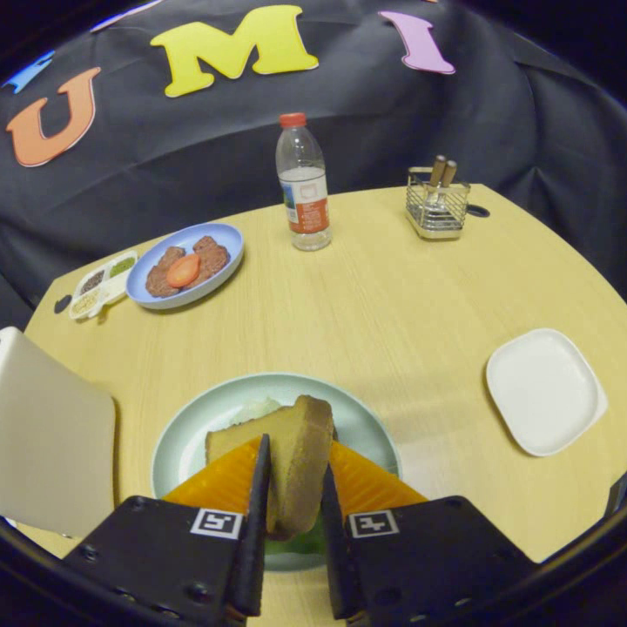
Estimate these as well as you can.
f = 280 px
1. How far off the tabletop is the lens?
Approximately 23.8 centimetres
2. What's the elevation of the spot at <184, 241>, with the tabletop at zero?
Approximately 3.2 centimetres
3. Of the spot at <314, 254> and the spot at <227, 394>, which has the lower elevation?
The spot at <314, 254>
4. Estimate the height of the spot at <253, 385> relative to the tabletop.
Approximately 2.5 centimetres
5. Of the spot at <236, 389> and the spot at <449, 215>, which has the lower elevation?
The spot at <236, 389>
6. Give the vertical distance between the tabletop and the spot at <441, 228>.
Approximately 3.6 centimetres
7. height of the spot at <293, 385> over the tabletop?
Approximately 2.2 centimetres
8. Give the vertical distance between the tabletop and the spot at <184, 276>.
Approximately 3.0 centimetres
